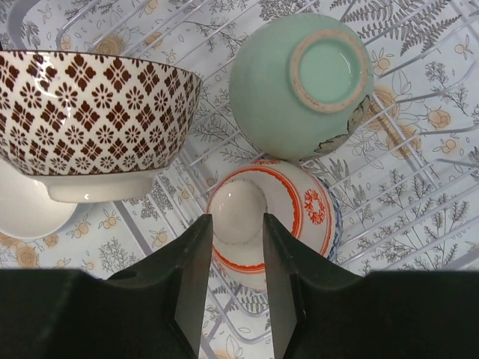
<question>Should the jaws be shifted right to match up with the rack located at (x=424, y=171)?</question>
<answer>yep</answer>
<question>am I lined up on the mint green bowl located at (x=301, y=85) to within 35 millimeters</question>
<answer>nope</answer>
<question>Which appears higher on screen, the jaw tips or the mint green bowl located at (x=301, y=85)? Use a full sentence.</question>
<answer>The mint green bowl located at (x=301, y=85) is higher in the picture.</answer>
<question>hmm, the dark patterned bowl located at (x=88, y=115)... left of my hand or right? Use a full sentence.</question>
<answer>From the hand's current position, the dark patterned bowl located at (x=88, y=115) is to the left.</answer>
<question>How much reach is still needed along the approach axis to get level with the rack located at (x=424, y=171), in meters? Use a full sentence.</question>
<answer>Along where the gripper points, the separation between its tips and the rack located at (x=424, y=171) is 0.104 meters.</answer>
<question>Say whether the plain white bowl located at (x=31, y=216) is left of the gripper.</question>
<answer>yep</answer>
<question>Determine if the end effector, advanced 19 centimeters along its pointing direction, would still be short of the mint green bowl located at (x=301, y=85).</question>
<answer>nope</answer>
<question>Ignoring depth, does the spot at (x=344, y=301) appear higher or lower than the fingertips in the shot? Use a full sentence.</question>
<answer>In the shot, the spot at (x=344, y=301) appears lower than the fingertips.</answer>
